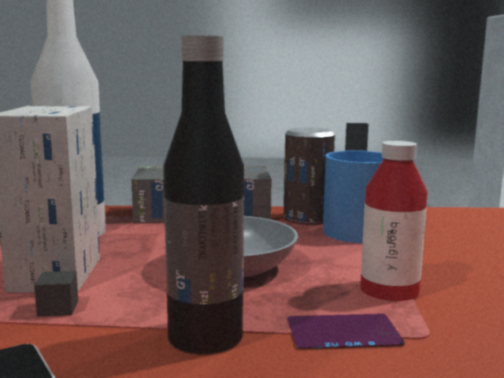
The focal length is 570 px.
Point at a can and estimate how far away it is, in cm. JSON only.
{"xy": [305, 173], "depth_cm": 74.0}
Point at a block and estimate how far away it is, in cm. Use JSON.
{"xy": [56, 294], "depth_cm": 48.4}
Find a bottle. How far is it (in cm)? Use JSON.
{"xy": [394, 226], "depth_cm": 51.0}
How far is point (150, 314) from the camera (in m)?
0.494
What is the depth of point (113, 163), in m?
4.868
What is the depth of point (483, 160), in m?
2.401
